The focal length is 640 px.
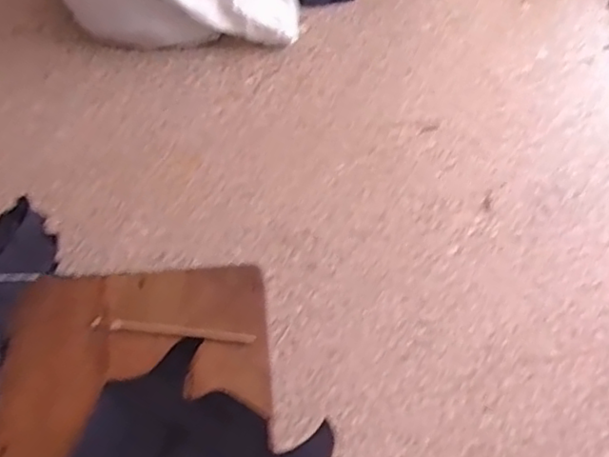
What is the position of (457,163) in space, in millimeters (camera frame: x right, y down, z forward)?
(319, -136, 1306)

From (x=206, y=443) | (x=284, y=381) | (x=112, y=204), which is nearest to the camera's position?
(x=206, y=443)

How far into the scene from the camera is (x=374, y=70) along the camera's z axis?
1.448m

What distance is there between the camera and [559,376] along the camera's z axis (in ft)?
3.373

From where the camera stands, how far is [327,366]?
3.397ft

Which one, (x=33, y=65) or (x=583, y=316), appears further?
(x=33, y=65)

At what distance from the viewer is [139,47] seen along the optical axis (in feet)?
4.746

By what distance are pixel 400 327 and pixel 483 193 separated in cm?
35.6

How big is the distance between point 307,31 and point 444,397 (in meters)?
0.925

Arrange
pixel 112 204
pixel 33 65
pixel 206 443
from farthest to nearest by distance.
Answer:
pixel 33 65 → pixel 112 204 → pixel 206 443

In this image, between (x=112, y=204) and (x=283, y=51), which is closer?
(x=112, y=204)

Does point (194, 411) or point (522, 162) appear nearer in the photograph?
point (194, 411)

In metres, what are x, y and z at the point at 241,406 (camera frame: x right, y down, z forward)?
(-0.053, 0.150, 0.562)

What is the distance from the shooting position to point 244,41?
1.508 meters

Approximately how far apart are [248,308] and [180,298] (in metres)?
0.067

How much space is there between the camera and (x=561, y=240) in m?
1.190

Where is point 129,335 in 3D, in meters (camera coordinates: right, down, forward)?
(-0.158, 0.096, 0.600)

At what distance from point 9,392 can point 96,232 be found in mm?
621

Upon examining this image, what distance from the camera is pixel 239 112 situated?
1358 millimetres

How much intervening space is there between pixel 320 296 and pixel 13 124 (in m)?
0.698

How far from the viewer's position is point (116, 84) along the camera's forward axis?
1369mm

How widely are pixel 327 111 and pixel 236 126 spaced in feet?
0.663

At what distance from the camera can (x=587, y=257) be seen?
116.3 cm
